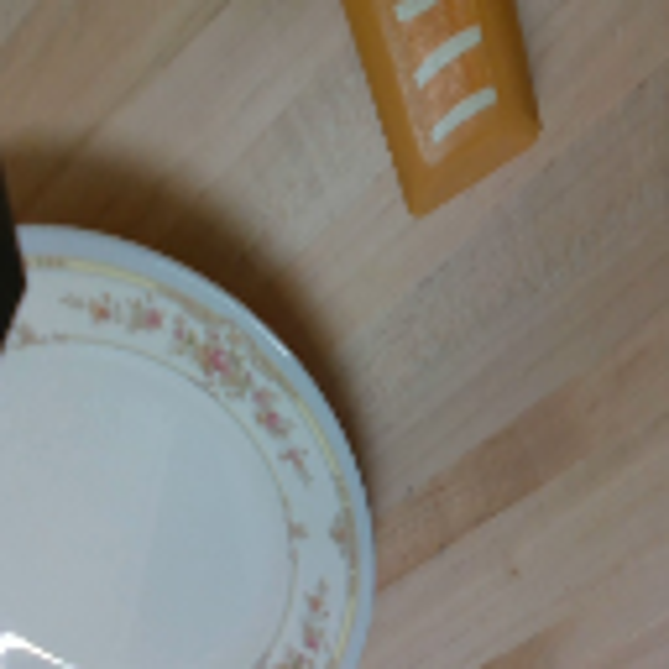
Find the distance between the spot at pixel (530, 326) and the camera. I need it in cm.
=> 26.8 cm
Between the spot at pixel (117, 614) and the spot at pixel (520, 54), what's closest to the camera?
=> the spot at pixel (520, 54)
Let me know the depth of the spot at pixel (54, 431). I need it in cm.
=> 27.4 cm
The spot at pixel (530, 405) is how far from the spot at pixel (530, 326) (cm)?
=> 3.1 cm
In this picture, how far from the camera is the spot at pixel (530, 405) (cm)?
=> 28.5 cm
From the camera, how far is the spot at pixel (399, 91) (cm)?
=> 19.9 cm
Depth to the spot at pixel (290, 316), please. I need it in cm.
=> 26.6 cm
